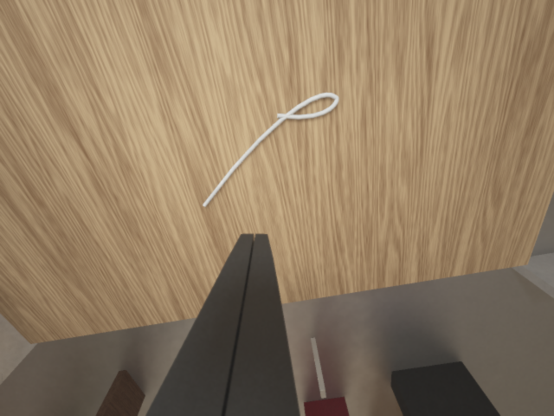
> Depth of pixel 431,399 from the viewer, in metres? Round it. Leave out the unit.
1.8
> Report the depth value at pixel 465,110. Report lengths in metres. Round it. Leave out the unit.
0.4
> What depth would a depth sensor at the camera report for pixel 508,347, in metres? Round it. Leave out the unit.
1.9
